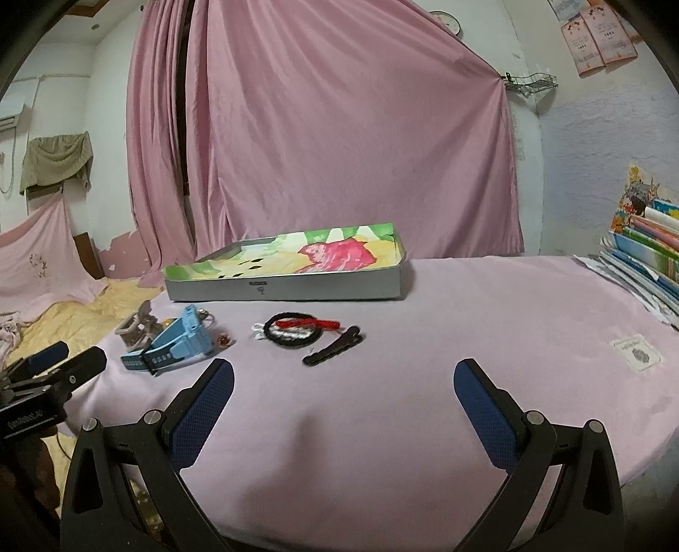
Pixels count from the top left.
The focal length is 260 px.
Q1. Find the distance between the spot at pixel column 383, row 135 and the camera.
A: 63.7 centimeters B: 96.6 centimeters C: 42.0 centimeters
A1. B

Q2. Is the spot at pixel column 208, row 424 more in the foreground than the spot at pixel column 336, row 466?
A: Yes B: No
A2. A

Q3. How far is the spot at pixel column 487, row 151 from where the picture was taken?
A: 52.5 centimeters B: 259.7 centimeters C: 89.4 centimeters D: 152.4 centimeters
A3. C

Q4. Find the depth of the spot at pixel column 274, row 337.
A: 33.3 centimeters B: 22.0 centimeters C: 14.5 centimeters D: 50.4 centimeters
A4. B

